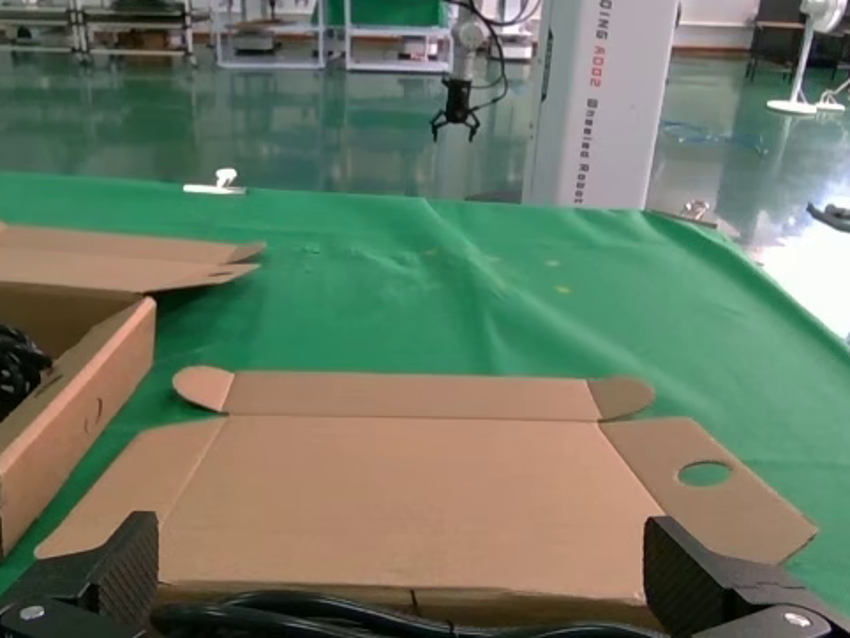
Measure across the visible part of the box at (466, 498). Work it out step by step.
Actual span ≈ 34.0 cm
Edges: (90, 490), (790, 505)
Span in pixels = √((790 - 90)² + (505 - 490)²) = 700 px
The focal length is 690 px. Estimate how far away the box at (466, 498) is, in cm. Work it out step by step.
Distance from the camera = focal length · actual span / span in pixels = 690 · 34.0 / 700 = 33.5 cm
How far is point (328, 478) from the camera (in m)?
0.346
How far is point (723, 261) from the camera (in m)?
0.649
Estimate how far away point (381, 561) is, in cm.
27.4
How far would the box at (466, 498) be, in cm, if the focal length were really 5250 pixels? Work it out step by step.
Distance from the camera = focal length · actual span / span in pixels = 5250 · 34.0 / 700 = 255.0 cm
